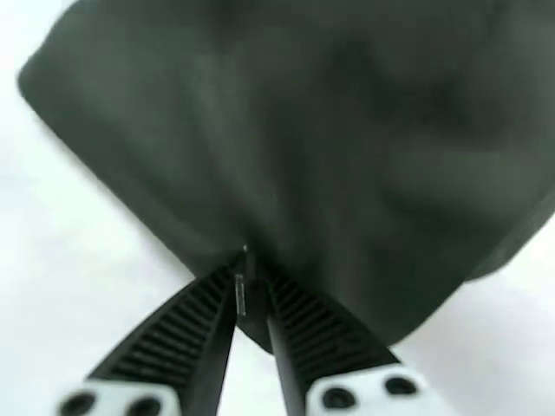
[request] How far off is pixel <127, 143> from whoever took this picture?
[a] 139mm [b] 31mm [c] 84mm [d] 51mm
[reply] a
[request] In this picture, how far from the camera is pixel <61, 269>?
[a] 64mm [b] 157mm [c] 100mm [d] 246mm
[reply] b
[request] Pixel <140, 311> vs the dark shirt near <329, 147>, which is nearer the lens?
[a] the dark shirt near <329, 147> [b] pixel <140, 311>
[reply] a
[request] Is it more than 200mm from the camera to pixel <330, 33>?
[a] Yes [b] No
[reply] b
